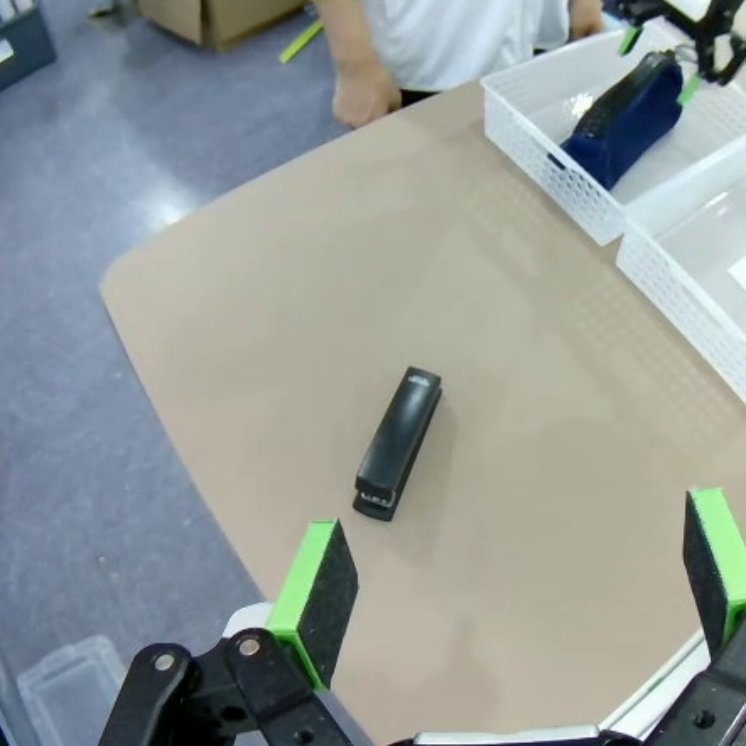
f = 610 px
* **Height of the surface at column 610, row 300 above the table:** 0.0 centimeters
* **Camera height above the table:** 47.7 centimeters
